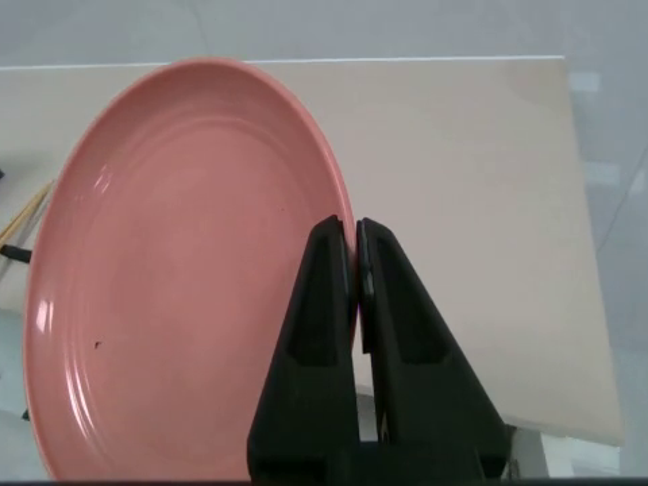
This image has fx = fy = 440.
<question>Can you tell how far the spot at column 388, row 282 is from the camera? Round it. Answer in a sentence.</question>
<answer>In camera coordinates, the spot at column 388, row 282 has a depth of 0.10 m.</answer>
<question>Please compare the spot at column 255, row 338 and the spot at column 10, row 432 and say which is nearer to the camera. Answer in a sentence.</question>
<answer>Between the spot at column 255, row 338 and the spot at column 10, row 432, the one closer to the camera is the spot at column 255, row 338.</answer>
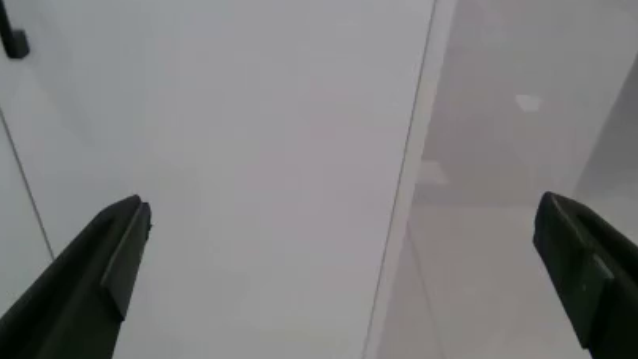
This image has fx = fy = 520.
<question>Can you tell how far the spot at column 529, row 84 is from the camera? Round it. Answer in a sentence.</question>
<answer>In camera coordinates, the spot at column 529, row 84 has a depth of 1.09 m.</answer>
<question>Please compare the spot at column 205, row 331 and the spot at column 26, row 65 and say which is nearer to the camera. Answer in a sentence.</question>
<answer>Between the spot at column 205, row 331 and the spot at column 26, row 65, the one closer to the camera is the spot at column 26, row 65.</answer>
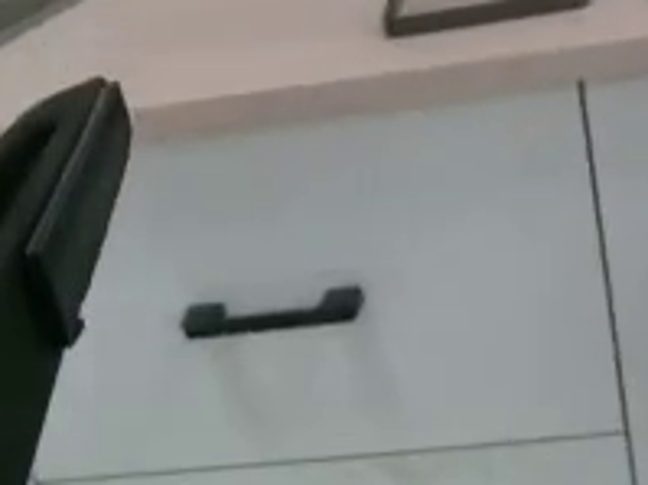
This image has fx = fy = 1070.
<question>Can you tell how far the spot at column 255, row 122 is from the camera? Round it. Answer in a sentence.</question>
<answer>In camera coordinates, the spot at column 255, row 122 has a depth of 0.58 m.</answer>
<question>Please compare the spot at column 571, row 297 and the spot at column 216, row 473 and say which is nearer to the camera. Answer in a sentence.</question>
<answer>Between the spot at column 571, row 297 and the spot at column 216, row 473, the one closer to the camera is the spot at column 571, row 297.</answer>
